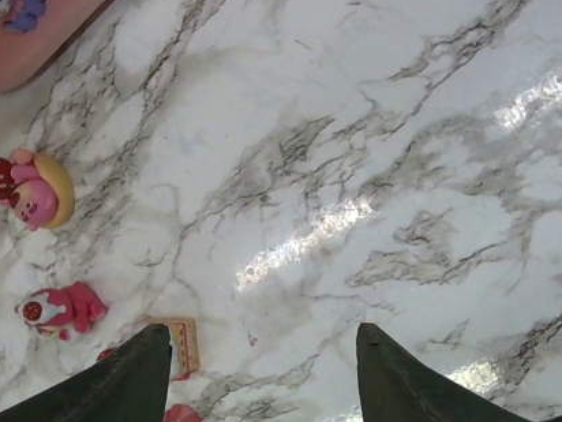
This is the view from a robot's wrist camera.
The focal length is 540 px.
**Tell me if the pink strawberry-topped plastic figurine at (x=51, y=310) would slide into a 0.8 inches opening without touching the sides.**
No

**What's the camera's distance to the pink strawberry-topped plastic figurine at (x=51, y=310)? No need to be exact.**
Roughly 15 inches

